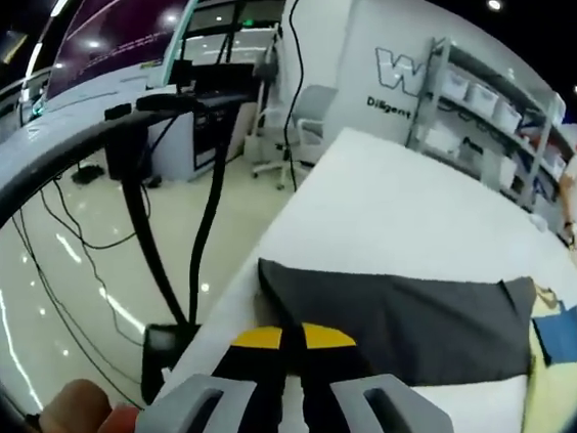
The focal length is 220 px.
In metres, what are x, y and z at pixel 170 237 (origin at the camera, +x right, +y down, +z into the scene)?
(-0.778, 0.133, 1.277)

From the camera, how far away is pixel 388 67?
1.812 metres

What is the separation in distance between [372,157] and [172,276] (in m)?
1.110

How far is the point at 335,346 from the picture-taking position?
0.078m

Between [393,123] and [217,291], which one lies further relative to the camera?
[393,123]

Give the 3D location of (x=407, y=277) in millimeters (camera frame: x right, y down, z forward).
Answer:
(116, 59, 183)

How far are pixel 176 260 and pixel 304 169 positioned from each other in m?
1.548

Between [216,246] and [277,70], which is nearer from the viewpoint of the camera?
[216,246]

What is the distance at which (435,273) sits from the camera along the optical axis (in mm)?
196

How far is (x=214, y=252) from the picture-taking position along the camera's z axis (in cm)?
123.9

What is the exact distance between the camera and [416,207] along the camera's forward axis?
327 mm

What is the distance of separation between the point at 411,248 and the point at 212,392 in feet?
0.820

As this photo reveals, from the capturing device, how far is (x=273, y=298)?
0.152m

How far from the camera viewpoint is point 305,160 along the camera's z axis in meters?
2.358

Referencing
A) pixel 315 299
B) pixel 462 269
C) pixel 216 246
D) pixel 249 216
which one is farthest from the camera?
pixel 249 216

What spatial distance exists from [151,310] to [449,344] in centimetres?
114.9

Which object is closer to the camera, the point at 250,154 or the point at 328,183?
the point at 328,183

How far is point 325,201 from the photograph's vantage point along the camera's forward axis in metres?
0.289

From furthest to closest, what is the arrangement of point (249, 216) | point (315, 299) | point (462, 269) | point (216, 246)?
point (249, 216) → point (216, 246) → point (462, 269) → point (315, 299)

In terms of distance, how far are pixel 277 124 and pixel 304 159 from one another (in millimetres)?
486

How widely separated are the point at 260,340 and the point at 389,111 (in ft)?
8.618

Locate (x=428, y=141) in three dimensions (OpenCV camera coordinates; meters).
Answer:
(1.253, -0.694, 1.591)

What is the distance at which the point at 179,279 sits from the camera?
3.389 ft
